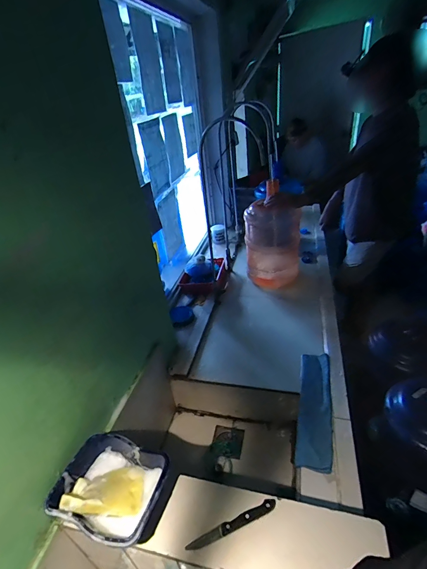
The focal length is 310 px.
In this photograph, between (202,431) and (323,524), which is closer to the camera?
(323,524)

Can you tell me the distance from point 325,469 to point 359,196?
131.7cm

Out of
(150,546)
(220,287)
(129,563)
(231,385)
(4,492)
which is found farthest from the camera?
(220,287)

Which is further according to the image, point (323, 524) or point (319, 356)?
point (319, 356)

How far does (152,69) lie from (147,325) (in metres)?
1.030

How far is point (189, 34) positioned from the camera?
1.617 m

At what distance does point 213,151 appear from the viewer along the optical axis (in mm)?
1850

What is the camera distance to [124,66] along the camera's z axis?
3.536 ft

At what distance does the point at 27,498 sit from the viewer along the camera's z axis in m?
0.549

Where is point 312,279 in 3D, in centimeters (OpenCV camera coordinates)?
(48.1, -2.5, 147.9)

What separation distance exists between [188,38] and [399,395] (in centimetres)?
191.3

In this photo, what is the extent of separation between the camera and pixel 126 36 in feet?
3.491

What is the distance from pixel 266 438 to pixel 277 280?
0.705 metres

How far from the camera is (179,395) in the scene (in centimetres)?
116.4

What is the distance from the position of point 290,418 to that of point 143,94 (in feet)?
4.361

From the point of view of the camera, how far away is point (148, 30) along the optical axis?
3.921ft

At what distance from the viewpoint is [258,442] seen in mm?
1115

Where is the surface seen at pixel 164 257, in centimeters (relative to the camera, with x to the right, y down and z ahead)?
(-23.1, -12.8, 142.7)

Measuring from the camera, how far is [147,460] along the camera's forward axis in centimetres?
63.0

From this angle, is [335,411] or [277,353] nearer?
[335,411]

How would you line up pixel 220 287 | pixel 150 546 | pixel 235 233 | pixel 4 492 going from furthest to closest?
1. pixel 235 233
2. pixel 220 287
3. pixel 150 546
4. pixel 4 492

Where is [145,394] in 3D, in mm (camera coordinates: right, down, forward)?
(-251, 407, 1133)

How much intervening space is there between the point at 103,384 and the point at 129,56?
1115 mm
